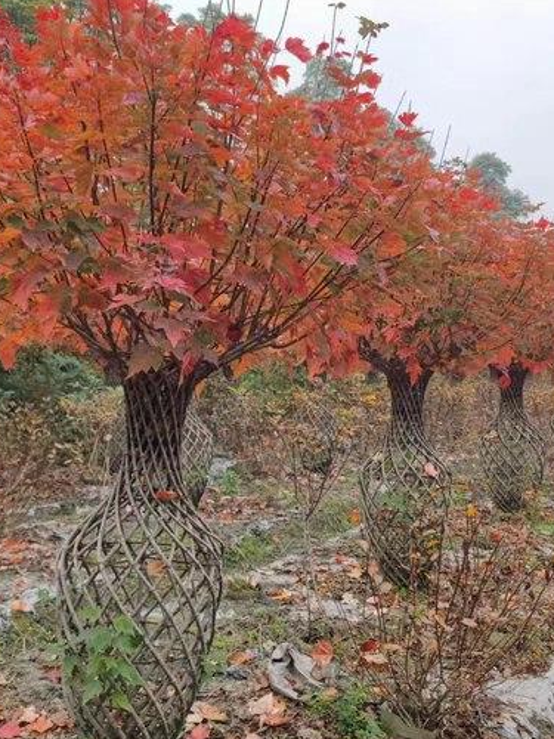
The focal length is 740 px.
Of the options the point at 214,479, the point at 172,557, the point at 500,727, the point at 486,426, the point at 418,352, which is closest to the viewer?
the point at 172,557

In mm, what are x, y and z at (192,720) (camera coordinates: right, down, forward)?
(-413, 1694, 3635)

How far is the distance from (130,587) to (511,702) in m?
2.43

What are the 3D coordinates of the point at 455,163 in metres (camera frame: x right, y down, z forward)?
(1.35, -1.57, 5.63)

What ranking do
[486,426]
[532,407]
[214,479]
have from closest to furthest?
[214,479] → [486,426] → [532,407]

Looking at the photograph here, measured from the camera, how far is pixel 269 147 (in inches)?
106

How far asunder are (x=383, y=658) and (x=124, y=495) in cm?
161

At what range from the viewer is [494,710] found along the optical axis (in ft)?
13.3

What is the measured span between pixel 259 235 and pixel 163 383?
0.80 metres

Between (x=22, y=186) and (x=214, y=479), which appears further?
(x=214, y=479)

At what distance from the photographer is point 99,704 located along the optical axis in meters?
3.06

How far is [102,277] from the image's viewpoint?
2.53 meters

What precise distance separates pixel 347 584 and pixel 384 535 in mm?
511

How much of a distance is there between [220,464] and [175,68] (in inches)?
346

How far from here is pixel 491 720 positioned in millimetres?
3959

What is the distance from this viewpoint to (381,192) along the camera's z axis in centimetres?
301

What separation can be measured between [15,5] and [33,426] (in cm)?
1373

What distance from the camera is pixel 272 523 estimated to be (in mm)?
7979

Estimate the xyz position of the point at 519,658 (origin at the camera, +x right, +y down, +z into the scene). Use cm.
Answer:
(143, 171, 454)

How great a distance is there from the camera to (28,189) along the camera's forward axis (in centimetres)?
257

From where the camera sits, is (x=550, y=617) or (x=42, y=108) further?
(x=550, y=617)

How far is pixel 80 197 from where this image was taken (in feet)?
8.43

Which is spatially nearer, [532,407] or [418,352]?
[418,352]
